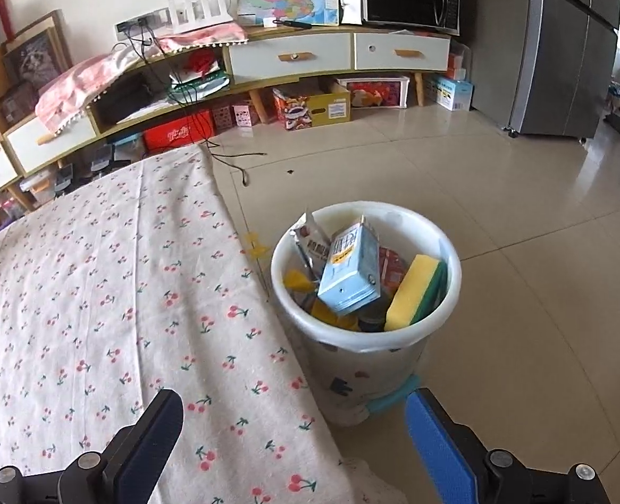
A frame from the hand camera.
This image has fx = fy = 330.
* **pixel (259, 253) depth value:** 76.0 cm
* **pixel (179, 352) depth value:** 23.9 cm
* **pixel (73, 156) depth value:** 103.2 cm
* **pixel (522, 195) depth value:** 92.1 cm
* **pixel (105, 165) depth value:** 101.2 cm
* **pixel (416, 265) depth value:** 31.5 cm
